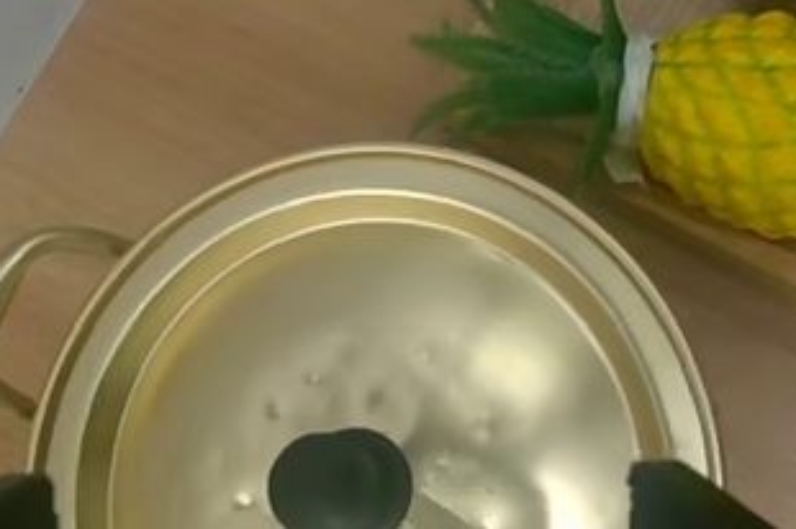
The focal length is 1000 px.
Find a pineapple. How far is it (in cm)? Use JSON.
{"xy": [763, 124], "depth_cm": 24.5}
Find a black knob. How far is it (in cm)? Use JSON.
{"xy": [342, 486], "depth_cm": 21.3}
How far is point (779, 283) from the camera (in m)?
0.284
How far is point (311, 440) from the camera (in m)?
0.216
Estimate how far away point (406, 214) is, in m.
0.254
